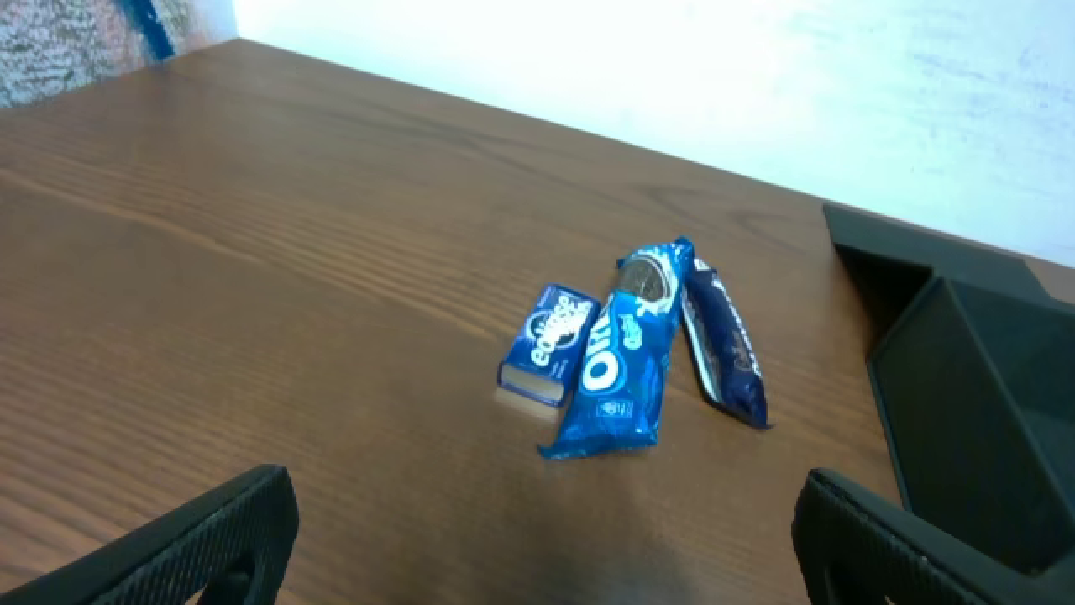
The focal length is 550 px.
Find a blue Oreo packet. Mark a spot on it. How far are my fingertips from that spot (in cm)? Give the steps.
Where the fingertips would meet: at (536, 496), depth ≈ 9.5 cm
Blue Oreo packet: at (613, 412), depth ≈ 26.4 cm
Forward = object depth - fingertip depth = 26.4 - 9.5 = 16.9 cm
Right of the fingertips ≈ 3.6 cm
Down from the fingertips ≈ 1.9 cm
Distance = sqrt(forward^2 + right^2 + down^2) = sqrt(16.9^2 + 3.6^2 + 1.9^2) = 17.4 cm
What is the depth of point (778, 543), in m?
0.26
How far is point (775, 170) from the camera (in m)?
0.61
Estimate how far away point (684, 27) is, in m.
0.55
